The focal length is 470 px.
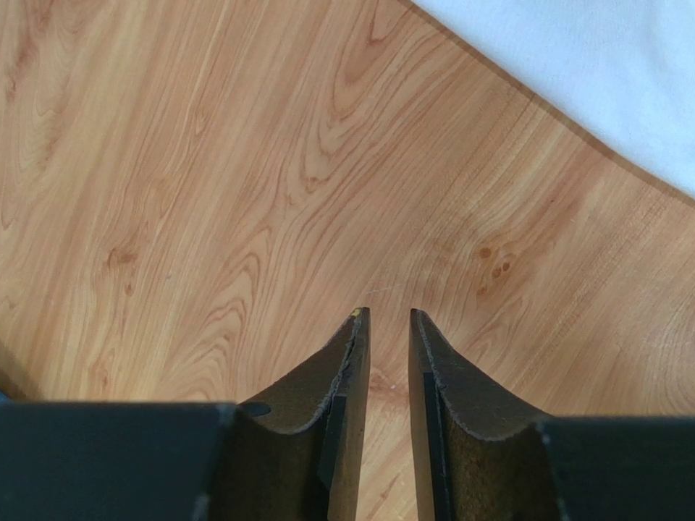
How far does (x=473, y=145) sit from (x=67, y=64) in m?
0.24

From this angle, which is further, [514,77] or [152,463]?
[514,77]

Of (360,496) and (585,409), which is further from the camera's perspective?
(360,496)

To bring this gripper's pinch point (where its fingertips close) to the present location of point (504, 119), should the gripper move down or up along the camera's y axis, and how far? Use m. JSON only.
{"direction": "up", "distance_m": 0.082}

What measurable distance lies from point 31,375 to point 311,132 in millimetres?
288

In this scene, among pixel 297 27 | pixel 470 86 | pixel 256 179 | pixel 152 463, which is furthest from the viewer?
pixel 256 179

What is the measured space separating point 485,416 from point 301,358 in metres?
0.21

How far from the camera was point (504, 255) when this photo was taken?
211 mm

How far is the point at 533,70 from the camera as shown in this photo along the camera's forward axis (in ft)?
0.60

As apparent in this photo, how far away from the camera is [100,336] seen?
0.33m

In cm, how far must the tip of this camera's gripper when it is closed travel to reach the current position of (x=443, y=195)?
9.1

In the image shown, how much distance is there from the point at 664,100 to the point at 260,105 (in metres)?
0.18

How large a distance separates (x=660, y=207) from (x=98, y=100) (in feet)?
0.98

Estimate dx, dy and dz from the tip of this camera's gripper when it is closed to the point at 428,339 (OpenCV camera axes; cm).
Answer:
(0.7, -0.1, -3.5)

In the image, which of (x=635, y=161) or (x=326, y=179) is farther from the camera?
(x=326, y=179)

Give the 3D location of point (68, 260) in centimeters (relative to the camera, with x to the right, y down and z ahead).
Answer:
(-18.0, 0.0, 32.1)

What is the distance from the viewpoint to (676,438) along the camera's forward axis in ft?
0.10

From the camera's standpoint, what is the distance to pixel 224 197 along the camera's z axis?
26.4 centimetres

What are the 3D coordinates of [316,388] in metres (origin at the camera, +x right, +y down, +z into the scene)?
(-0.005, 0.023, 0.086)

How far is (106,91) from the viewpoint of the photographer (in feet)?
0.92

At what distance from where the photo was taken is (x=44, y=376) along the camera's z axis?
14.06 inches

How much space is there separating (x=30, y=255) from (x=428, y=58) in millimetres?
291

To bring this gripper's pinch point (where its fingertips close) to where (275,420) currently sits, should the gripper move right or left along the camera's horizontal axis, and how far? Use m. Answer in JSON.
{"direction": "left", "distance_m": 0.024}

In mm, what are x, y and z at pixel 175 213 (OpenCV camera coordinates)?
(-98, -27, 279)

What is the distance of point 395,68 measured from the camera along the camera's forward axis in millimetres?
213

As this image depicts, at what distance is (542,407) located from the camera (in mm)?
219

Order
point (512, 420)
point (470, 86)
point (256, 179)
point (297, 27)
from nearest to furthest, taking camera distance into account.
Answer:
point (512, 420)
point (470, 86)
point (297, 27)
point (256, 179)
